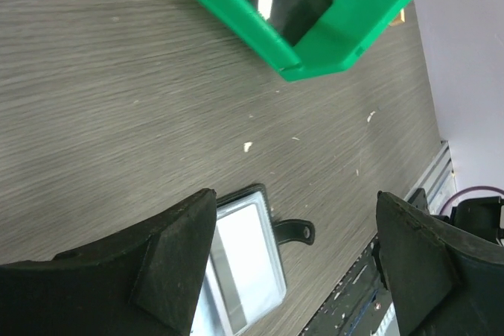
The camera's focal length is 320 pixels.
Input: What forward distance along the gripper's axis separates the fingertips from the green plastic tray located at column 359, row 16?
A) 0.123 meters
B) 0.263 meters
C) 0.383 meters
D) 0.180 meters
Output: D
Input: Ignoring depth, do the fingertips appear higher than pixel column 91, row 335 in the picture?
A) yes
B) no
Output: A
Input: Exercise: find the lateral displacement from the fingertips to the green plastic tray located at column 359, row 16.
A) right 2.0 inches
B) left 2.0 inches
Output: A
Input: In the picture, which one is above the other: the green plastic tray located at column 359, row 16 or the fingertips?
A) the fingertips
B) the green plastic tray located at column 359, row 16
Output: B
